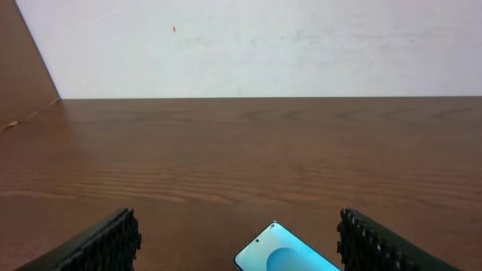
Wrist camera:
Is the phone at (276, 251) leftward or rightward of the gripper?
[1] left
[2] right
[2]
What's the remaining forward stroke to the phone at (276, 251)?
[1] 10.3 centimeters
[2] 20.3 centimeters
[1]
need the TCP aimed at the phone at (276, 251), camera frame up or down?
[1] up
[2] down
[2]
